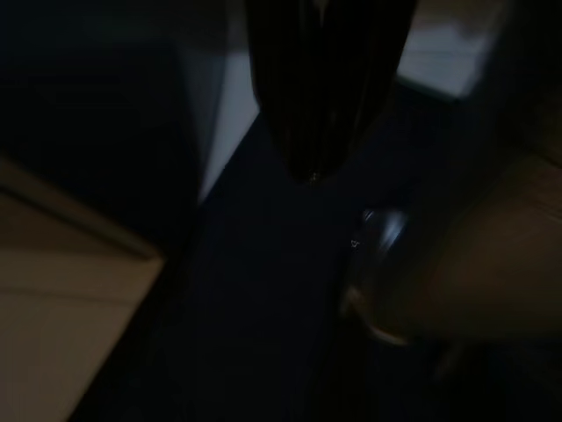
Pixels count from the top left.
nearest to cam (the spot at pixel (537, 108)|the spot at pixel (493, 227)):
The spot at pixel (537, 108)
depth order the spot at pixel (424, 303) vs the spot at pixel (552, 32) - farther:
The spot at pixel (424, 303)
direct distance the spot at pixel (424, 303)–the spot at pixel (551, 170):
84 mm
range to the spot at pixel (551, 170):
94 mm
the spot at pixel (459, 297) distance from viewpoint:
139 mm
the spot at pixel (550, 59) range from camera:
82 mm
